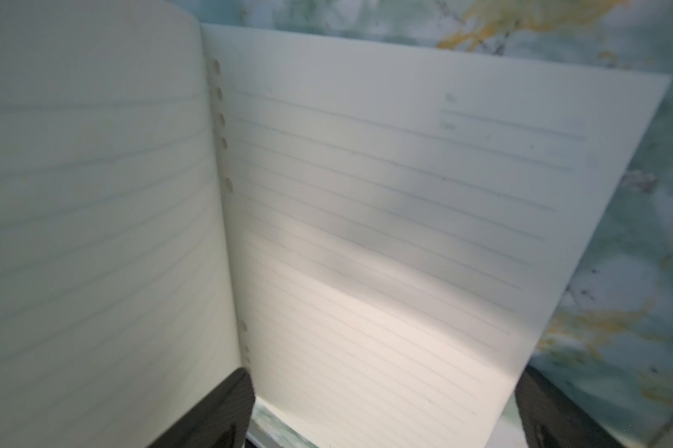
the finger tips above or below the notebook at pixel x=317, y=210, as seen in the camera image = below
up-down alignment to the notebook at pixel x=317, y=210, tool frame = up 4.4cm
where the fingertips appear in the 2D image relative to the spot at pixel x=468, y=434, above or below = above
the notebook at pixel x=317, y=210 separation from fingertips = 6.3cm
